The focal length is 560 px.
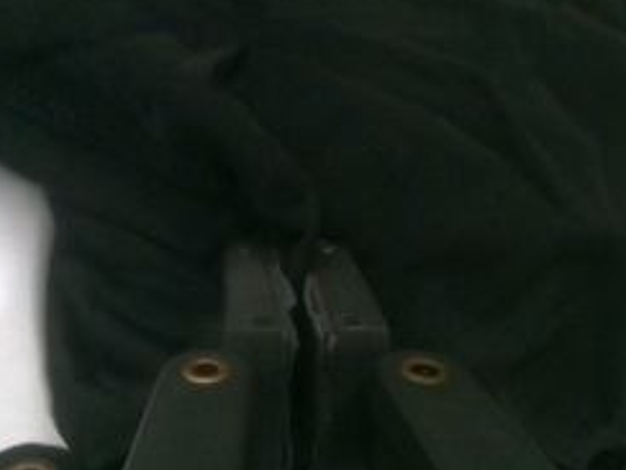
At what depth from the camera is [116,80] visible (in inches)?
3.87

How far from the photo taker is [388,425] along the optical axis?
6.9 cm

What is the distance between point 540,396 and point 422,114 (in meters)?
0.072

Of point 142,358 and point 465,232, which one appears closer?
point 142,358

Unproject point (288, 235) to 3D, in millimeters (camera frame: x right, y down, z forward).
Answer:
(-5, 0, 109)

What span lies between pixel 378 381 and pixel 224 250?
0.134 ft

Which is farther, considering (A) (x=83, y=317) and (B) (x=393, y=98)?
(B) (x=393, y=98)

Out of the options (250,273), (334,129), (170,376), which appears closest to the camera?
(170,376)

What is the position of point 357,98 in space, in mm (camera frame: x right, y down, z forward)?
(10, -32, 134)

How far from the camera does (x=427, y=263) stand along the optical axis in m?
0.129

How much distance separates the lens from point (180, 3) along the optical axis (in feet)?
0.374

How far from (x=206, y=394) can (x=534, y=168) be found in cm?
11.3

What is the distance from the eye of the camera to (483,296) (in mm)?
133

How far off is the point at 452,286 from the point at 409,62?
2.18 inches

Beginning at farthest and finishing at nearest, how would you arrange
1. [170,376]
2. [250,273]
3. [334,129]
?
[334,129], [250,273], [170,376]

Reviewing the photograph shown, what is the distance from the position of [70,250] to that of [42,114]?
0.025m

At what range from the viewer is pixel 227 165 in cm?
10.5

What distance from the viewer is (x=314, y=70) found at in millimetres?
132

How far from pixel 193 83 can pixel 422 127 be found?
2.29 inches

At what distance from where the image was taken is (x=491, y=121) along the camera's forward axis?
0.147 meters

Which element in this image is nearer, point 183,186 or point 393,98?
point 183,186

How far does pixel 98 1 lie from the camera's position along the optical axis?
0.100 m

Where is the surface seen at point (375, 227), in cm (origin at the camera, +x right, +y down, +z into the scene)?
(1.3, -0.2, 12.7)
